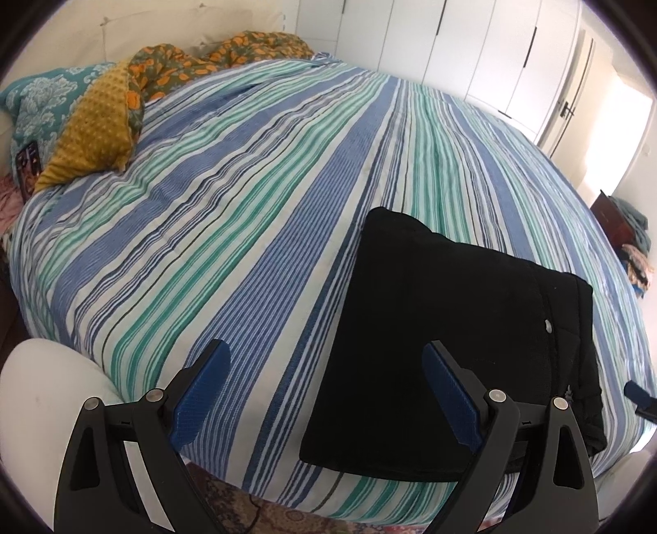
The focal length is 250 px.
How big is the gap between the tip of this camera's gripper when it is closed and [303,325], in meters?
0.069

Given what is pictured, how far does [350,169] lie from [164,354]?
0.347m

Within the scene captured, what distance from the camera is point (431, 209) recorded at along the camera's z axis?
341mm

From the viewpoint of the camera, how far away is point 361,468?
0.384 feet

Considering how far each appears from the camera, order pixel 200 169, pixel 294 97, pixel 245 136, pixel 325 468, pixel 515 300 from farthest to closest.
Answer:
1. pixel 294 97
2. pixel 245 136
3. pixel 200 169
4. pixel 515 300
5. pixel 325 468

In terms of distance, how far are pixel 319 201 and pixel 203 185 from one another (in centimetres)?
16.3

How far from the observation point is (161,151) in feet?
1.113

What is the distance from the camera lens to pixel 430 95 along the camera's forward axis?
3.149 feet

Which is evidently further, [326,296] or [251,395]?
[326,296]

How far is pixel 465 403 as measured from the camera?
0.066 m

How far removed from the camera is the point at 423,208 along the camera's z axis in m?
0.338

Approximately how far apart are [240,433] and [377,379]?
9.9 cm

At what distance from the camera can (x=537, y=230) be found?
370 mm

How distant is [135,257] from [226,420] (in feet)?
0.645

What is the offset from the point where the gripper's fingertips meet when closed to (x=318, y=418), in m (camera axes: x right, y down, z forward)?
(-0.006, 0.053, 0.006)

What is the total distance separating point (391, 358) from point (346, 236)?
0.514 ft

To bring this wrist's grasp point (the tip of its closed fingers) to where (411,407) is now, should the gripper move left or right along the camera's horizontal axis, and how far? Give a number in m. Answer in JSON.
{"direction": "right", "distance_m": 0.050}

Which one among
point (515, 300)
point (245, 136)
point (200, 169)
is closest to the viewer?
point (515, 300)

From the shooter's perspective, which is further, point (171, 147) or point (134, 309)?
point (171, 147)

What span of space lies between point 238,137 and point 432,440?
0.493 metres

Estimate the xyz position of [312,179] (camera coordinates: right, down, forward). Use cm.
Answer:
(-2.2, -13.1, 33.5)

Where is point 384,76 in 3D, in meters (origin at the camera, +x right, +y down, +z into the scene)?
(0.310, -1.085, 1.060)

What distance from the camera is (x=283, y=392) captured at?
158 mm

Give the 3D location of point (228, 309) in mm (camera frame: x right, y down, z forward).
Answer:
(-81, 29, 195)

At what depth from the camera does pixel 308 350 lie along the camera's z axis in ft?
0.599

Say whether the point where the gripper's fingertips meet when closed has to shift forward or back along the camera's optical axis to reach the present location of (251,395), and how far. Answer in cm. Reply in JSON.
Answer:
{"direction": "forward", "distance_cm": 2.2}

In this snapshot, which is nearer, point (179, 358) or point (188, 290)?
point (179, 358)
